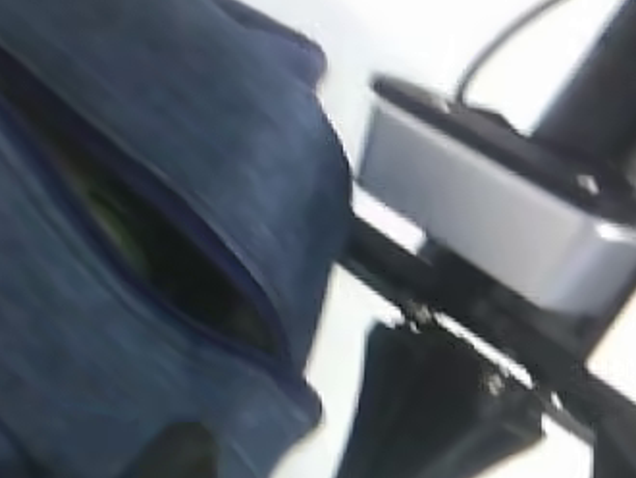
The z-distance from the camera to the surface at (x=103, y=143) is 8.1in.
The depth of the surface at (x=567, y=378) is 9.8in.
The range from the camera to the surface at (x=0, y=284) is 7.5in.
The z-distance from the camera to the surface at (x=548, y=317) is 9.7in.
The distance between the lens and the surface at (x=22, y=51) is 8.0in.
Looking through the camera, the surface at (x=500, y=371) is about 9.7in away.
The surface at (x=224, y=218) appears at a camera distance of 8.3in.
